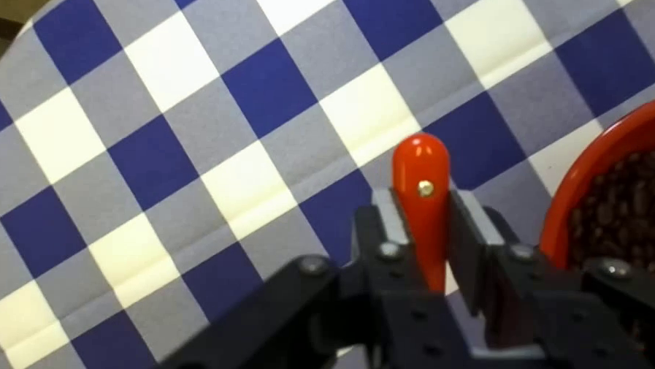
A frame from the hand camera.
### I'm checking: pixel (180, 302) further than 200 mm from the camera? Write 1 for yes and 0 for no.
1

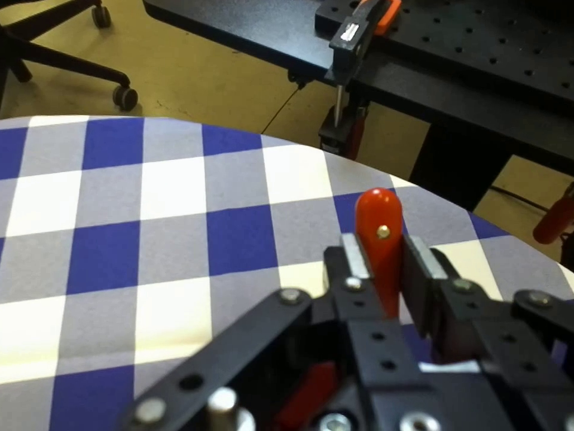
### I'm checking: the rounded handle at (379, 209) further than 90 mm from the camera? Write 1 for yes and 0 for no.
1

